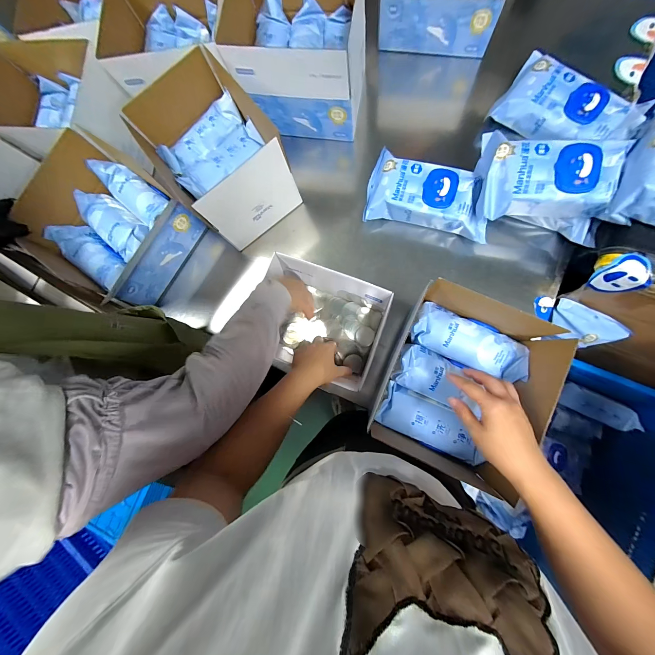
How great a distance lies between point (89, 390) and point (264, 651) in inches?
9.17

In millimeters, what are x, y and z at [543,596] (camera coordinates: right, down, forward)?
(147, 184, 190)

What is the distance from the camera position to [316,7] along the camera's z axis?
0.572 metres

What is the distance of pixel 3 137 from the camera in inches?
22.26

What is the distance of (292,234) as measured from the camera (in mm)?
697

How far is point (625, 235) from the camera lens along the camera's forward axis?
18.78 inches

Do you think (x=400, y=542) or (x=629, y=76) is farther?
(x=629, y=76)

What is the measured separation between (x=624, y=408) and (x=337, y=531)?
1103 millimetres

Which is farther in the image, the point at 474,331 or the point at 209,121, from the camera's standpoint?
the point at 209,121

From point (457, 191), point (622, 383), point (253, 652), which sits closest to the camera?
point (253, 652)

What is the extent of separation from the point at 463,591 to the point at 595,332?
2.271 ft

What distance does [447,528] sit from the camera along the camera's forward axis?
0.220 m

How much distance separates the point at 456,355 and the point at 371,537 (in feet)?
1.175

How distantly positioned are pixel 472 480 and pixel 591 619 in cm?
17.8

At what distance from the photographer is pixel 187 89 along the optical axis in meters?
0.547

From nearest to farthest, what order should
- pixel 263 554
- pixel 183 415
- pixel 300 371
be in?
pixel 263 554 < pixel 183 415 < pixel 300 371

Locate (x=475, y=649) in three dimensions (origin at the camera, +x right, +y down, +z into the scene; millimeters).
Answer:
(82, 180, 155)

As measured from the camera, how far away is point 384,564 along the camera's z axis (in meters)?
0.183

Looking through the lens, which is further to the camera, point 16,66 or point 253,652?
point 16,66

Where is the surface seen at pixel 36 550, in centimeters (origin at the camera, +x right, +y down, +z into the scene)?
(-20.6, 15.8, 19.7)

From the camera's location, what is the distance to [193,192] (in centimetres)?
56.5

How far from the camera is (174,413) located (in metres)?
0.288
